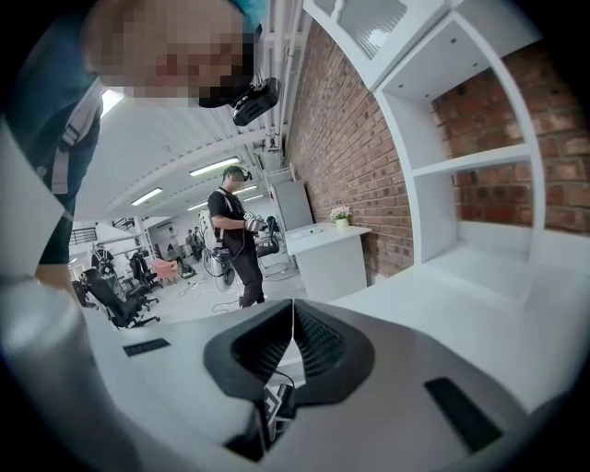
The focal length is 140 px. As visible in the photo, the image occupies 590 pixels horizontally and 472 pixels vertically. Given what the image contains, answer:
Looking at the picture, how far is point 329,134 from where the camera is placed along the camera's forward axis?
1065mm

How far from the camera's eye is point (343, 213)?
1.169 m

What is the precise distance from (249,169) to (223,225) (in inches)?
139.90

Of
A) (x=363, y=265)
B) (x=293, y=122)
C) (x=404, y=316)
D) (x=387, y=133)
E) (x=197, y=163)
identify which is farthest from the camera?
(x=197, y=163)

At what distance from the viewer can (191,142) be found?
2.058m

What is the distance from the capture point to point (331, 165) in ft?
4.140

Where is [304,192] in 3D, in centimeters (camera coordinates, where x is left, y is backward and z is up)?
(-16.6, -230.0, 71.7)

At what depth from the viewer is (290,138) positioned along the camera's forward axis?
2341mm

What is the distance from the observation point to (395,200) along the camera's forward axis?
2.145ft

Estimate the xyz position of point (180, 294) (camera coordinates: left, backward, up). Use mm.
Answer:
(2543, -2412, -1340)

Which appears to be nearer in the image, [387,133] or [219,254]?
[387,133]

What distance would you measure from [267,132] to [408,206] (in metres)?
2.479

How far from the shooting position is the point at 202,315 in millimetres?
1588

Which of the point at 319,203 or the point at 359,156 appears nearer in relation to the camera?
the point at 359,156

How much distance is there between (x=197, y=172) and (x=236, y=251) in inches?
111.48

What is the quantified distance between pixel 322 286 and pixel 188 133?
3138mm

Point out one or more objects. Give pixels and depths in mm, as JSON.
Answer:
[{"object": "person", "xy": [239, 240], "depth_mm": 1120}]

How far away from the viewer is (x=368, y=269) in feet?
3.721
